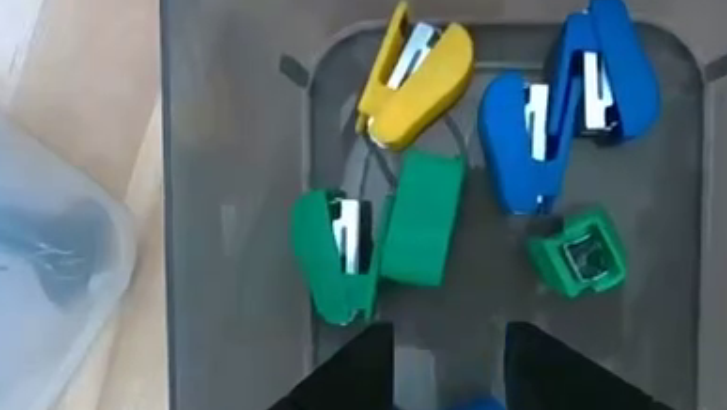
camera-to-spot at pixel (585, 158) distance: 7.3 inches
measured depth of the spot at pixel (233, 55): 7.9 inches
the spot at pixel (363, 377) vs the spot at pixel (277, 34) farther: the spot at pixel (277, 34)
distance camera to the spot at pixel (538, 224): 7.4 inches
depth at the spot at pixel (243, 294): 7.8 inches
